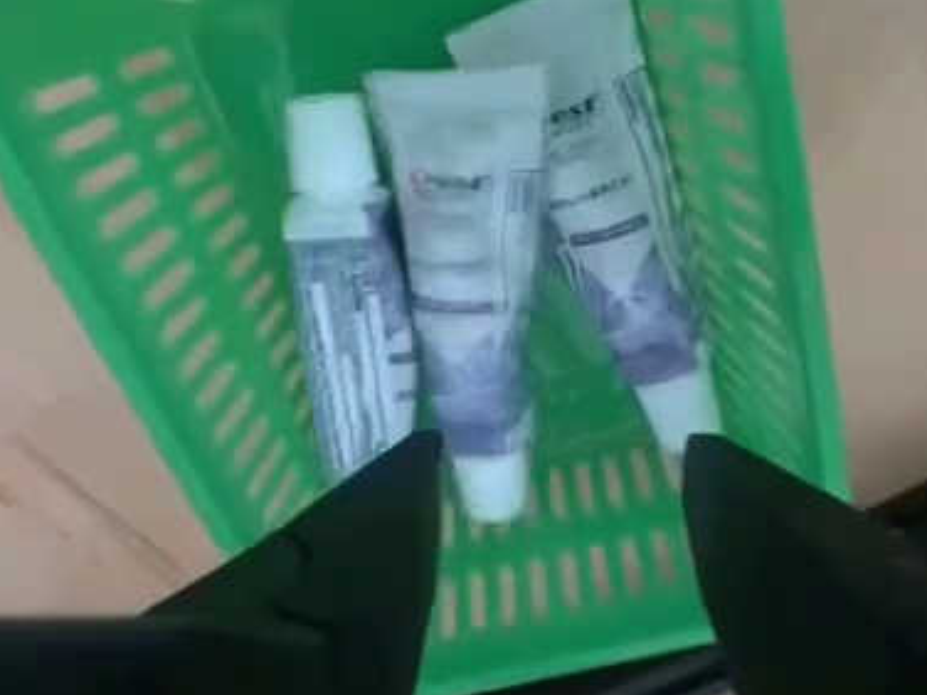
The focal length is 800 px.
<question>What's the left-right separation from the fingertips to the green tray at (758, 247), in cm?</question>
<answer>Close to 3.2 centimeters right.</answer>
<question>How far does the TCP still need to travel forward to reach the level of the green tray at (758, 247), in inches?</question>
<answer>1.3 inches ahead.</answer>
